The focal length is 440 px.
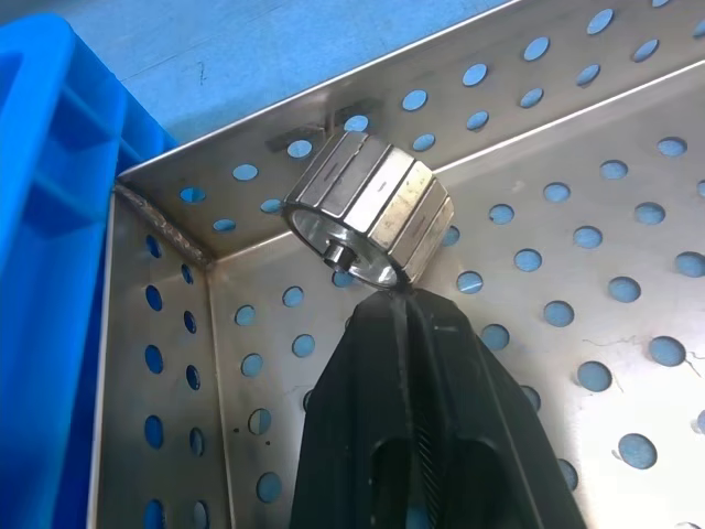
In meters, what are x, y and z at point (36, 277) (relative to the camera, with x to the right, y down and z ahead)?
(-0.063, 0.001, 0.085)

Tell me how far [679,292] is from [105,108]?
14.7cm

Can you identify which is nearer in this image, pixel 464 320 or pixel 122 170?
pixel 464 320

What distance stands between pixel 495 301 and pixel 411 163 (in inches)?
1.60

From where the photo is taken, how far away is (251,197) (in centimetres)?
12.0

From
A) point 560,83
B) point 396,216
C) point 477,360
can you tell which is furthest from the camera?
point 560,83

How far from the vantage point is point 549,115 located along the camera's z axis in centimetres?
12.2

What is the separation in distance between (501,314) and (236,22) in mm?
184

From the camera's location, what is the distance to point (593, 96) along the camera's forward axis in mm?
120

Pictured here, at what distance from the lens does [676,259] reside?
0.101 metres

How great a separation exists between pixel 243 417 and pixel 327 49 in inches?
5.70

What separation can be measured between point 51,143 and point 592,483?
0.137 metres

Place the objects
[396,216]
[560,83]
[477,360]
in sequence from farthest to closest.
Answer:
[560,83] > [396,216] > [477,360]

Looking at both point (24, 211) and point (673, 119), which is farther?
point (673, 119)

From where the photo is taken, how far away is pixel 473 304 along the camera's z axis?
109 mm

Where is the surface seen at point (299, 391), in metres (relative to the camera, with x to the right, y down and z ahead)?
(-0.014, 0.032, 0.112)

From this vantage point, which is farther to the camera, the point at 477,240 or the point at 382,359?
the point at 477,240

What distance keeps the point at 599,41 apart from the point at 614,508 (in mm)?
106

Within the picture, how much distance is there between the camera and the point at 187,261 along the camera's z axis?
4.94 inches

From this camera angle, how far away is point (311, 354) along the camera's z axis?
11.6 cm

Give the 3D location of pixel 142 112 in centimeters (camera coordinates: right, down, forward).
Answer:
(-6.4, -4.8, 13.0)

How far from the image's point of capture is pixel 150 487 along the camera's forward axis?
0.081 m

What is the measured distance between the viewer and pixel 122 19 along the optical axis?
0.234 meters
